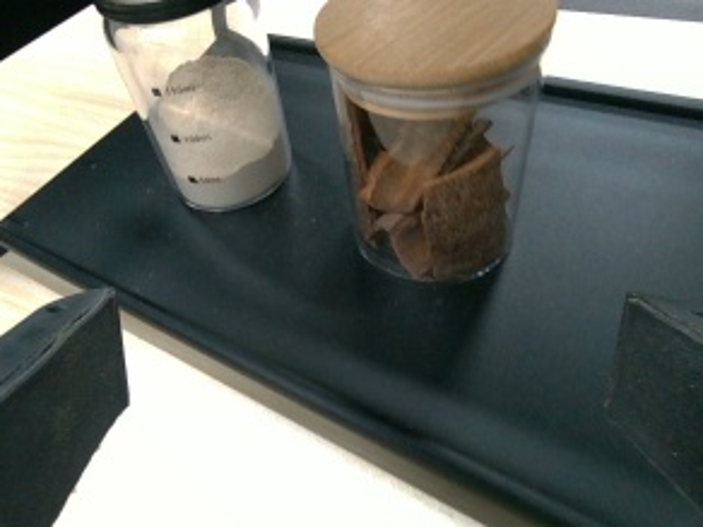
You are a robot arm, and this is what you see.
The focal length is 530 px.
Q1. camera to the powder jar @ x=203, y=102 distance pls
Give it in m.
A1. 0.191 m.

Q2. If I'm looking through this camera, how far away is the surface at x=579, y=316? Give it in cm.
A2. 18.4 cm.

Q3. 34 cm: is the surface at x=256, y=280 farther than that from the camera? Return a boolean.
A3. False

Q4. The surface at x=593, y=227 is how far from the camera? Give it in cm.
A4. 20.9 cm.

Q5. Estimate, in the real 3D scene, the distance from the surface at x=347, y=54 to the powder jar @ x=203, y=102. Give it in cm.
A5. 7.2 cm.

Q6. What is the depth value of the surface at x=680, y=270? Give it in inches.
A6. 7.5 in.

